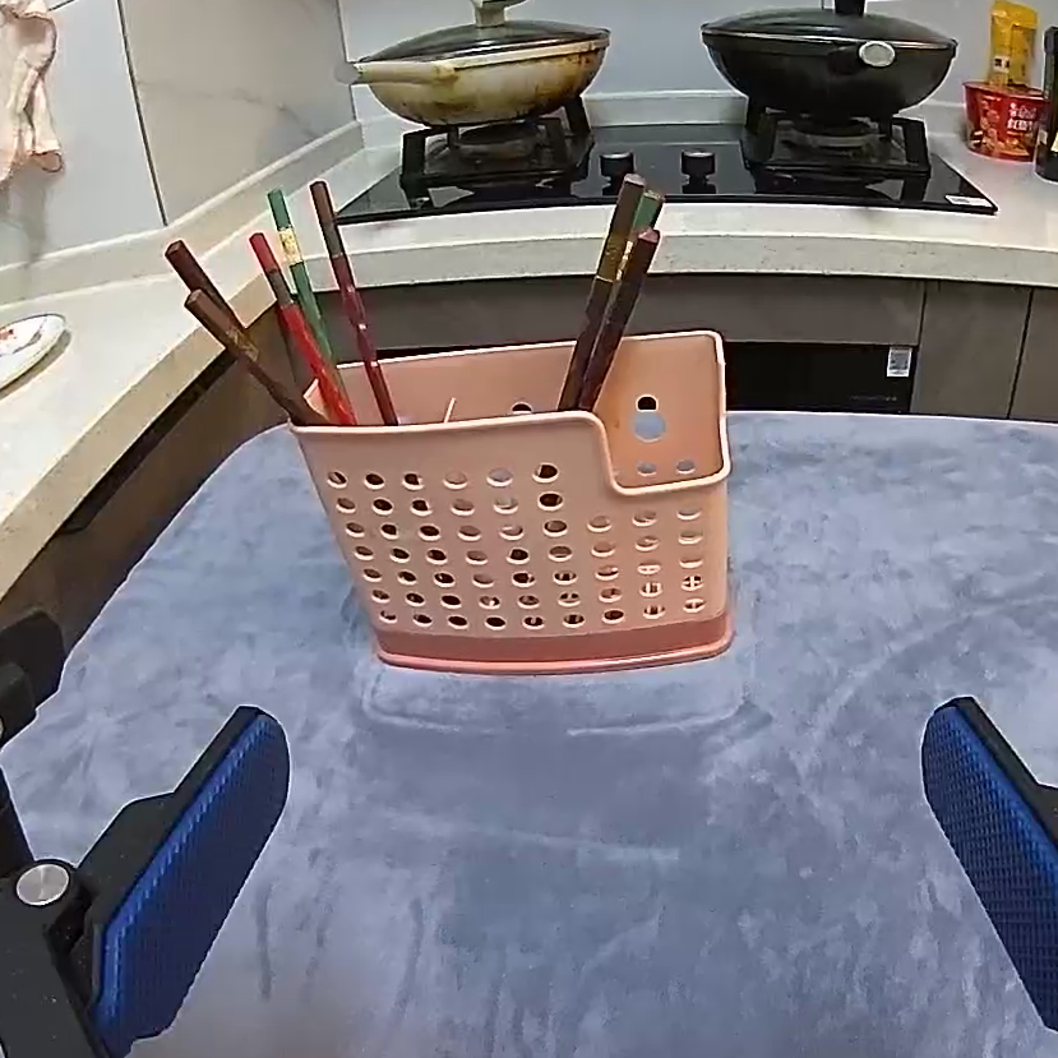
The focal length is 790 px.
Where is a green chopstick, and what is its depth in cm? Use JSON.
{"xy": [286, 239], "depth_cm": 34.1}
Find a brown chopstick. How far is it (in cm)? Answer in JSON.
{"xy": [222, 326], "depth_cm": 27.0}
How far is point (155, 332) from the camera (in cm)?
64.5
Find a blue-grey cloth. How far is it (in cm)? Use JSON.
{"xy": [585, 982], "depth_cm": 25.7}
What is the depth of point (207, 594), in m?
0.455
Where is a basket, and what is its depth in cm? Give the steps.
Position in the image: (507, 532)
Endpoints: (332, 527), (727, 495)
Size in the image = sqrt((727 - 332)**2 + (527 - 495)**2) = 396 px
Actual size ~ 17.9 cm
Distance from the camera = focal length * actual size / size in the image = 790 * 17.9 / 396 = 35.7 cm
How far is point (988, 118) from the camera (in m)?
0.967
